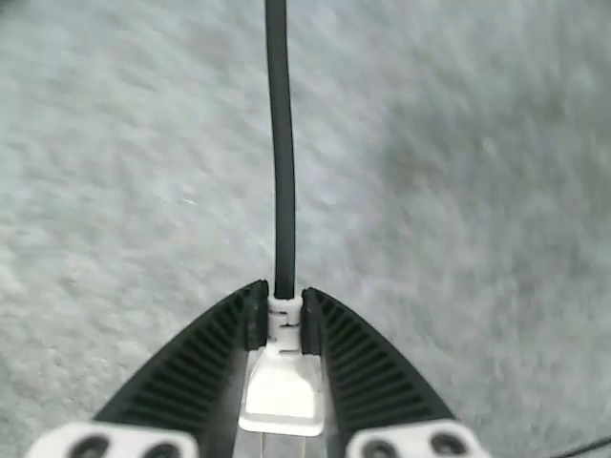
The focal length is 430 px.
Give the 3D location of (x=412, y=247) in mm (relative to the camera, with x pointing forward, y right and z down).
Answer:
(183, 42, 8)

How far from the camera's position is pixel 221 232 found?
180 millimetres

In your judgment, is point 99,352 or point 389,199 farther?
point 99,352

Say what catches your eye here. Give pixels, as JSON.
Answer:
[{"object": "smooth white plug", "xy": [282, 377]}]

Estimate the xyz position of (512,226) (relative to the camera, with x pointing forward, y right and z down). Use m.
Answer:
(0.180, 0.082, -0.001)

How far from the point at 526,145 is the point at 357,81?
70 mm

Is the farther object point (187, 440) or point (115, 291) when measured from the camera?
point (115, 291)

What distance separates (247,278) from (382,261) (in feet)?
0.193

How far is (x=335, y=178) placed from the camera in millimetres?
172

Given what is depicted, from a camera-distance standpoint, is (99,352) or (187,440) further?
(99,352)

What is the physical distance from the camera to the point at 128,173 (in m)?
0.170

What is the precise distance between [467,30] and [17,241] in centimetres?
19.6

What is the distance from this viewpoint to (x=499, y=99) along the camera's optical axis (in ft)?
0.528

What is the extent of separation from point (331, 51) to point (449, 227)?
3.32 inches

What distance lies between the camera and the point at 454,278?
18.9 cm

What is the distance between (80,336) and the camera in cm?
20.0

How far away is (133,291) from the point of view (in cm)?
19.0

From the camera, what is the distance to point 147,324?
197mm
